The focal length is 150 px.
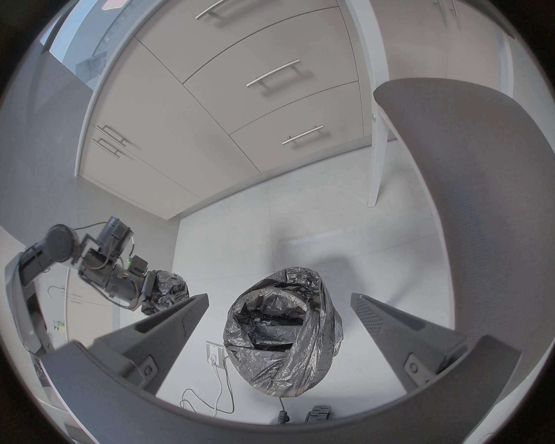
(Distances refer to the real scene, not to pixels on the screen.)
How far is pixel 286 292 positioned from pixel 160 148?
649 mm

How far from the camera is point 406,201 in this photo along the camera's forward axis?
1.431ft

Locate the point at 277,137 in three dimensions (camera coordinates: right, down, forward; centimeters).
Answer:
(-0.1, -30.4, 49.3)

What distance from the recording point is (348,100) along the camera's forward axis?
36.3 cm

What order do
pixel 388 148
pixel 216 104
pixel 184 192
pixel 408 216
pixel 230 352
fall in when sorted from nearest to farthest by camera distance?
pixel 230 352 → pixel 216 104 → pixel 408 216 → pixel 388 148 → pixel 184 192

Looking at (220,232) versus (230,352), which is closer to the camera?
(230,352)

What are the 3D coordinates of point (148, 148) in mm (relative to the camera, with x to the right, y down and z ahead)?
(-501, -286, 429)

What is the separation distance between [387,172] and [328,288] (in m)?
0.508

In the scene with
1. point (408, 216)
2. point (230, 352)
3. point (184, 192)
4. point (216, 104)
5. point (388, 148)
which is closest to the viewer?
point (230, 352)

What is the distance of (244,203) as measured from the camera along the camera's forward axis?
2.552ft

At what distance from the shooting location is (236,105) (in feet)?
1.216

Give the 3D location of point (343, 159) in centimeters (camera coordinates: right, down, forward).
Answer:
(30.1, -28.4, 61.7)

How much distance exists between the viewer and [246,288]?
594 mm

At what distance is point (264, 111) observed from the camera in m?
0.398

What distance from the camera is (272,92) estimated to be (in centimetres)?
34.6

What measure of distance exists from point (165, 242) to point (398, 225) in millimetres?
1271

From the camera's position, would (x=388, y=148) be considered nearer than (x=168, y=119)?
No

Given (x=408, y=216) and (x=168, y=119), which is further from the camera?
(x=408, y=216)

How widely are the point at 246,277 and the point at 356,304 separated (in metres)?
0.583

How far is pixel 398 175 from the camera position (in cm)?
48.1

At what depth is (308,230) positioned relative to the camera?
0.570 metres

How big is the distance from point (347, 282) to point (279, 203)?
42.6 centimetres

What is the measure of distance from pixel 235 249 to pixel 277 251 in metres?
0.222
